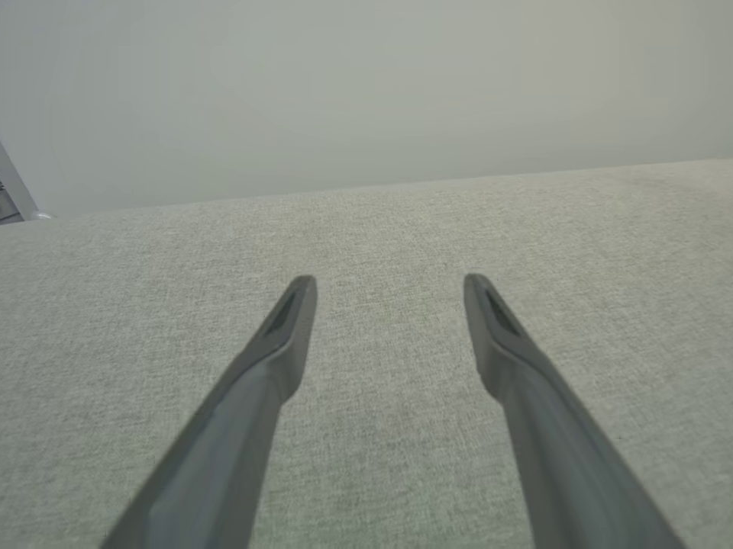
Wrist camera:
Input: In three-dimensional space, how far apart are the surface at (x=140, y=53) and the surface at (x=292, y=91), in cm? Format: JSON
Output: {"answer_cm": 17.5}
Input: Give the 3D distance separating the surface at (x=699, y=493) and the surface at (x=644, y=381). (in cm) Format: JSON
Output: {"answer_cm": 4.4}
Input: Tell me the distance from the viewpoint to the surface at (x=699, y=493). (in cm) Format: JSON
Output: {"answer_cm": 11.7}
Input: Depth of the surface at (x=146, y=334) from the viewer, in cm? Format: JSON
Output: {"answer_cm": 17.7}
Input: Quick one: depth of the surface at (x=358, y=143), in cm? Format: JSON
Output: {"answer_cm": 50.9}
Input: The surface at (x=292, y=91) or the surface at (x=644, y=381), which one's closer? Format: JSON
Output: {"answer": "surface at (x=644, y=381)"}
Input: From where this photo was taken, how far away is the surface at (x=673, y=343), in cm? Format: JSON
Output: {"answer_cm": 16.4}
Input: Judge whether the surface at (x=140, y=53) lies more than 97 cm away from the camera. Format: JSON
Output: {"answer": false}
